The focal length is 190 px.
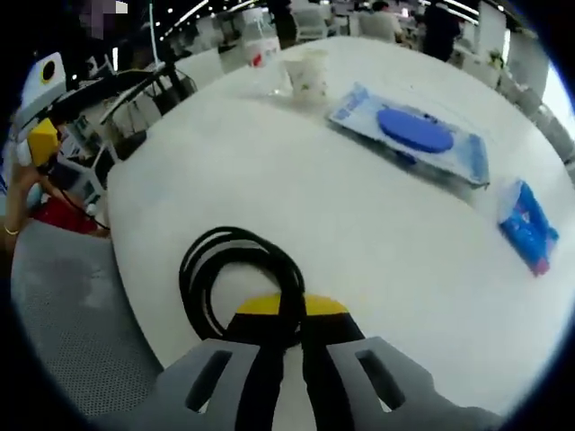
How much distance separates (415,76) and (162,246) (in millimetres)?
599

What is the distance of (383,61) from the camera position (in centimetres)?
36.8

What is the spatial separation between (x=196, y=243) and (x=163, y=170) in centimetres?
17.7

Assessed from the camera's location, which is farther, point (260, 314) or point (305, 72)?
point (305, 72)

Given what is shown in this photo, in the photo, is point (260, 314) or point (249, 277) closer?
point (260, 314)

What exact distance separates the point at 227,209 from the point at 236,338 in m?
0.14

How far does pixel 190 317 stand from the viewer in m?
0.12

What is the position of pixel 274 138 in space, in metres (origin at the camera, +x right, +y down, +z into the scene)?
(-0.021, -0.094, 0.229)

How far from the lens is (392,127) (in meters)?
0.19

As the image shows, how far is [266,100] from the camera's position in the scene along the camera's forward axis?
295 millimetres

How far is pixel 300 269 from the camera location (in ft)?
0.47

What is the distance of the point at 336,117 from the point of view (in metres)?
0.21

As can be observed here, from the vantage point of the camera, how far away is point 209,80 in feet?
4.82

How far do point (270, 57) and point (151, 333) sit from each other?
0.41 meters

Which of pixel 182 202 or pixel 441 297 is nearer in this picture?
pixel 441 297

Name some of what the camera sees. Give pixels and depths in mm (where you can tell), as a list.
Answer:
- paper cup (307, 70): 201 mm
- plastic bottle (261, 47)
- coiled black cable (235, 278)
- blue disc (410, 132): 180 mm
- blue wipes pack (527, 224)
- grey chair (72, 305)

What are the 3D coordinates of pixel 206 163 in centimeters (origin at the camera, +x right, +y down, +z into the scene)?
(-11.3, -6.5, 23.0)

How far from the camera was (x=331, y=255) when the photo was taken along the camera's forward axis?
0.14 meters
